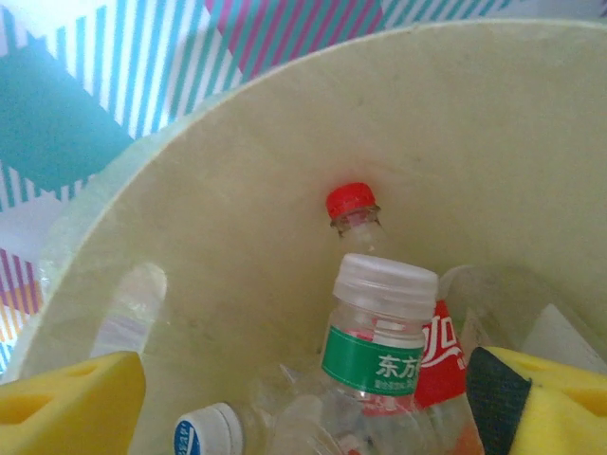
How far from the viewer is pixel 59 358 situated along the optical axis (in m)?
0.14

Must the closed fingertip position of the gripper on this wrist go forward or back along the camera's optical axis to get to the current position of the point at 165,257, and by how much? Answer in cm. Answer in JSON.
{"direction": "forward", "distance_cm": 8.8}

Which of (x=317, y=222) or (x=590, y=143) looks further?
(x=317, y=222)

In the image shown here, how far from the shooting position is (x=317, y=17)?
203mm

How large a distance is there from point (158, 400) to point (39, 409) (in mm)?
132

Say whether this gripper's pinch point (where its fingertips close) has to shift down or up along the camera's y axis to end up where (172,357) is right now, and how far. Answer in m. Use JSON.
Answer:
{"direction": "down", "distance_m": 0.033}

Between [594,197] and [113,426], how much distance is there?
8.16 inches

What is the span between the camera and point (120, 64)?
0.21 metres

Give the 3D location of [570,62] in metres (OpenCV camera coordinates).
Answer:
(0.102, -0.063, 0.139)

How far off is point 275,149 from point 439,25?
0.299ft

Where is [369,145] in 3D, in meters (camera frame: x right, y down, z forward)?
(0.038, -0.045, 0.203)

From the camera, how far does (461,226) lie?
24.5cm

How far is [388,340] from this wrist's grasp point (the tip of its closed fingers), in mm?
64

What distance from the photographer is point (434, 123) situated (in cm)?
19.0

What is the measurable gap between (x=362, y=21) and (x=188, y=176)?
0.431 ft

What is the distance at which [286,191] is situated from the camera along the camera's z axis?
21.0 cm

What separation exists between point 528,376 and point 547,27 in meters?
0.13

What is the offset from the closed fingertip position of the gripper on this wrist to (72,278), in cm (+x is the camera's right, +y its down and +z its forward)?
(-9.4, -1.5, 5.8)

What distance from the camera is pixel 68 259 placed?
0.15m

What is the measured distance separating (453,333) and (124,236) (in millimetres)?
168

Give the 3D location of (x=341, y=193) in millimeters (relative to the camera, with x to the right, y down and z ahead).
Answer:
(26, -21, 224)

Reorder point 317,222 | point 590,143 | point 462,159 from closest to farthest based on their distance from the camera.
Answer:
point 590,143
point 462,159
point 317,222

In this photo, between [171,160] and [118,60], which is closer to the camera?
[171,160]

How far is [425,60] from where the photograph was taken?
165 millimetres

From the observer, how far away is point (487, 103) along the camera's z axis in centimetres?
17.1

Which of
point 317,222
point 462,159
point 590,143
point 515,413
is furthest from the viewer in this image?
point 317,222

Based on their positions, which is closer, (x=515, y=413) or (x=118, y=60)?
(x=515, y=413)
